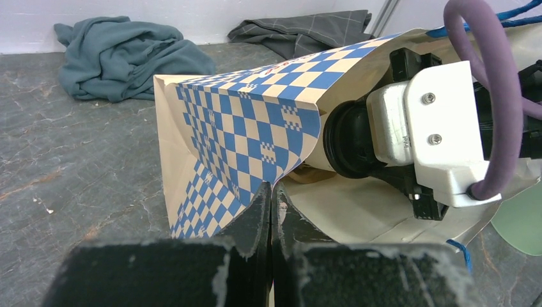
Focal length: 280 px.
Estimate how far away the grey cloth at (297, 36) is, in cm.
68.5
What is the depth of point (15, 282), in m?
0.270
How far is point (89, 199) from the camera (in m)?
0.338
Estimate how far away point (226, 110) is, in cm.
17.6
